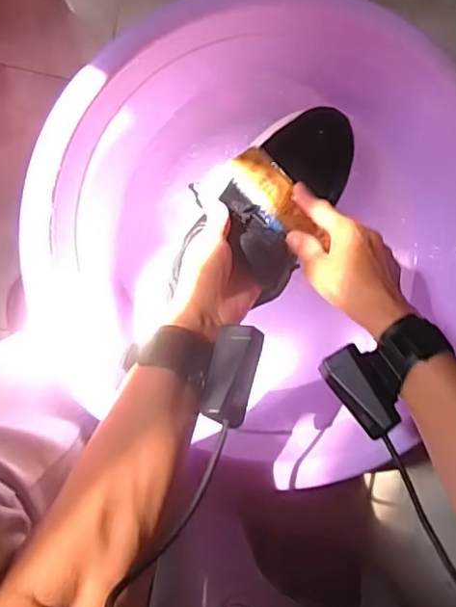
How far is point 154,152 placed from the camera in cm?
61.9

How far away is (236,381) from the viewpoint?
42.9 centimetres

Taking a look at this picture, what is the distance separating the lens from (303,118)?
596 millimetres

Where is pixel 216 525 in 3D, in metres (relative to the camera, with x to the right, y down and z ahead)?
(-0.005, 0.237, 0.703)

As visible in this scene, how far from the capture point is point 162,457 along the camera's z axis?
1.335 ft

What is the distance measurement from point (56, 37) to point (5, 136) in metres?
0.128

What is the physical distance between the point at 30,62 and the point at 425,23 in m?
0.485

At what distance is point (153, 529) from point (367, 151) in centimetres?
45.5

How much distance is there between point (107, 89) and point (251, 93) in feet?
0.580

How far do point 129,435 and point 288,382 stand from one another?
0.274 m

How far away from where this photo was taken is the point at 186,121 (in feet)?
2.019

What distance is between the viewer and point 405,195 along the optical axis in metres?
0.622

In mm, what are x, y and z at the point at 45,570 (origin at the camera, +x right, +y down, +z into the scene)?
(-92, 135, 347)

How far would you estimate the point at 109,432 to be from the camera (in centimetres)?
40.8

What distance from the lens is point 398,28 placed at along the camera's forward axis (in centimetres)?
49.2

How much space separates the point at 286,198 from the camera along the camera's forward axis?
0.554 m

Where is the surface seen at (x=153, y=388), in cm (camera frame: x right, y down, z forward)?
(-4.8, 5.3, 42.6)
